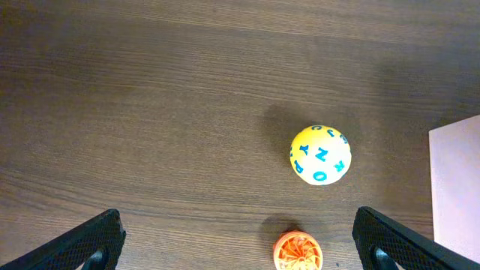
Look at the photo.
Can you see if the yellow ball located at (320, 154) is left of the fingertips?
No
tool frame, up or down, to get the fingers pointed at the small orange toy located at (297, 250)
down
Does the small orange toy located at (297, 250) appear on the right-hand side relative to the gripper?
Yes
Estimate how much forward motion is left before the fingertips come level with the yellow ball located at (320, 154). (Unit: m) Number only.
0.141
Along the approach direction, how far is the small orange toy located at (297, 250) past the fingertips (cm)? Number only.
10.7
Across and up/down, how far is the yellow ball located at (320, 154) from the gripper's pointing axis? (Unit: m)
right 0.081 and down 0.053
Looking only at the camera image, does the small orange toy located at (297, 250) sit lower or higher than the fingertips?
Lower
